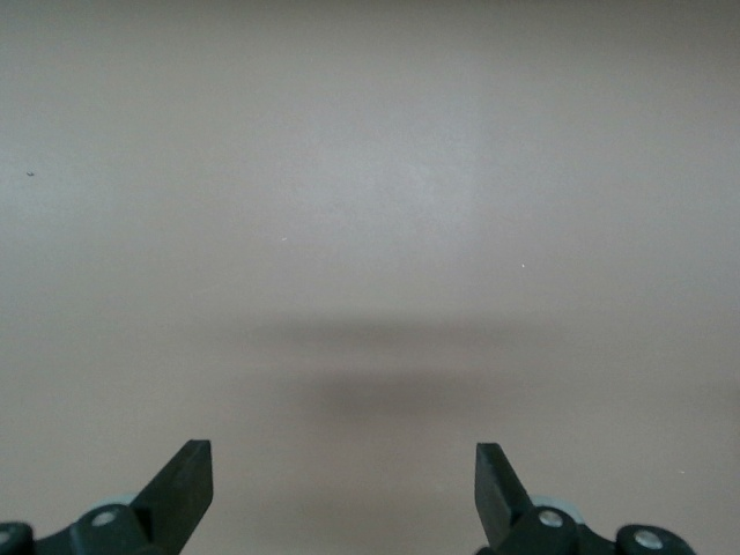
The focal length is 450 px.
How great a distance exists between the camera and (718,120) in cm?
48.2

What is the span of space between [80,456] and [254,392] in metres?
0.243

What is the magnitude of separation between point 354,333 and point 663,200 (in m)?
0.377

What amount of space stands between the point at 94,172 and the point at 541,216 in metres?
0.521

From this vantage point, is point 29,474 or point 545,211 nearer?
point 545,211

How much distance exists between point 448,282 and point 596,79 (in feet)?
0.898

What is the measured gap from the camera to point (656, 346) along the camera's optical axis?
0.511m

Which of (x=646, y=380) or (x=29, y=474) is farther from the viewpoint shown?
(x=29, y=474)

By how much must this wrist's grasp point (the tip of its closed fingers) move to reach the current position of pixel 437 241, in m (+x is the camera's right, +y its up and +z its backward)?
(0.083, 0.109, -0.347)

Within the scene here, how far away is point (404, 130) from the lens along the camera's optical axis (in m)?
0.500

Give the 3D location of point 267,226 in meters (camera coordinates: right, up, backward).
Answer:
(-0.123, 0.065, -0.518)

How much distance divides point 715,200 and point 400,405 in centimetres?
42.1

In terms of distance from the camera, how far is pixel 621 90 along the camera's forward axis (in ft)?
1.588

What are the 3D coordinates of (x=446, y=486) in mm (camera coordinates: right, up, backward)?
(89, -246, -540)

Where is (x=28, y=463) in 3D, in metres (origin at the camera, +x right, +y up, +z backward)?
(-0.436, -0.228, -0.562)

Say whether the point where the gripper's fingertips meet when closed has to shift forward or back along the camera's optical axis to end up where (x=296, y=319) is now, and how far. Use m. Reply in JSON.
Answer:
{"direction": "forward", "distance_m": 0.364}

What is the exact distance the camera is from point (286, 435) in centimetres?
54.3

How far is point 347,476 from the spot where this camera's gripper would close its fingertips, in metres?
0.419

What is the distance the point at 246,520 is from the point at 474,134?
0.539 metres

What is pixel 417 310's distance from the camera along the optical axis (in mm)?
520

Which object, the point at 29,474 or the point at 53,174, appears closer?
the point at 53,174

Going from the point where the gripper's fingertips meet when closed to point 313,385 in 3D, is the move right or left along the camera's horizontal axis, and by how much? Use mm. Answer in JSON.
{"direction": "left", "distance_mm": 61}

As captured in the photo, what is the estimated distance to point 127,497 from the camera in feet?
1.853

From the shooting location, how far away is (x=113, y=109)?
0.514 m

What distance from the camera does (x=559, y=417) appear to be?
52.5 centimetres
